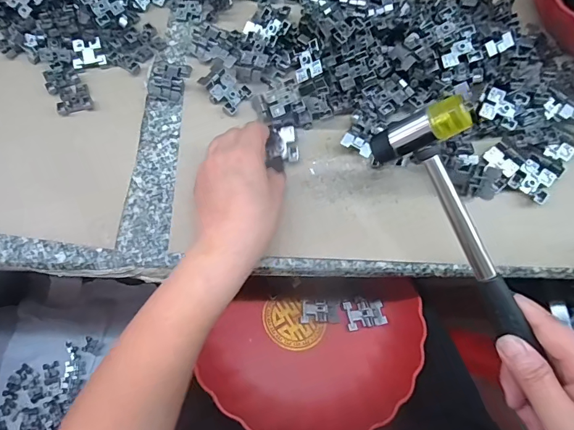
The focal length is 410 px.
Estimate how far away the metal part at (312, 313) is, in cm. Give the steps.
Endpoints: (301, 312), (328, 312)
Actual size ≈ 3.0 cm
Apparent size = 328 - 301 = 27 px
Distance = focal length · actual size / apparent size = 410 · 3.0 / 27 = 45.6 cm
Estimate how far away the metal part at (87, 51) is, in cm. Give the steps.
Endpoints: (72, 61), (107, 61)
Actual size ≈ 3.5 cm
Apparent size = 107 - 72 = 35 px
Distance = focal length · actual size / apparent size = 410 · 3.5 / 35 = 41.0 cm
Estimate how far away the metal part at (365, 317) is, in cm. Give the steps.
Endpoints: (347, 325), (387, 317)
Actual size ≈ 4.6 cm
Apparent size = √((387 - 347)² + (325 - 317)²) = 41 px
Distance = focal length · actual size / apparent size = 410 · 4.6 / 41 = 46.0 cm
